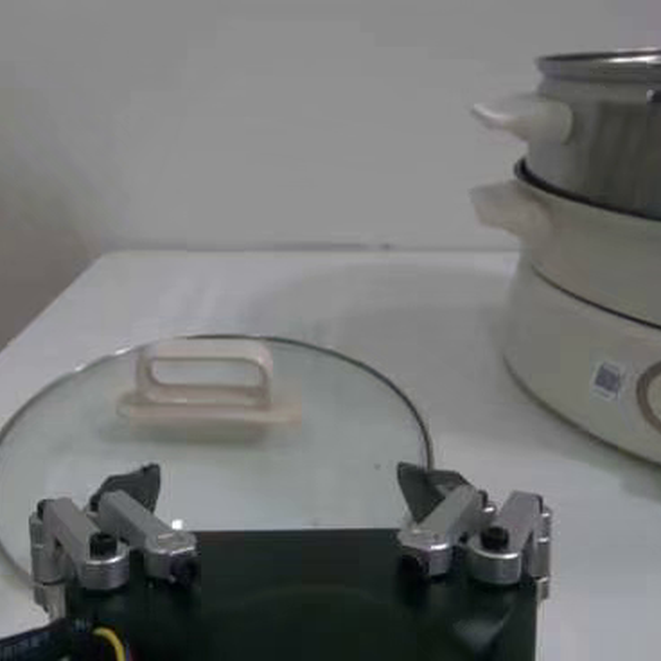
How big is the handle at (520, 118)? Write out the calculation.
Real size: about 5.3 cm
Endpoints: (478, 118), (572, 118)
Size in the image = 572 - 478 = 94 px
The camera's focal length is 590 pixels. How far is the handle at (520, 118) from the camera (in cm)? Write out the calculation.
Distance from the camera = focal length * real size / size in the image = 590 * 5.3 / 94 = 33.3 cm
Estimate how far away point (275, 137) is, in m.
0.687
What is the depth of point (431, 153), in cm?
67.4
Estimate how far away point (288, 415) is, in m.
0.365
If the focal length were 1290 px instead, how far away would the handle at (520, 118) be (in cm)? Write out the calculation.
Distance from the camera = focal length * real size / size in the image = 1290 * 5.3 / 94 = 72.7 cm
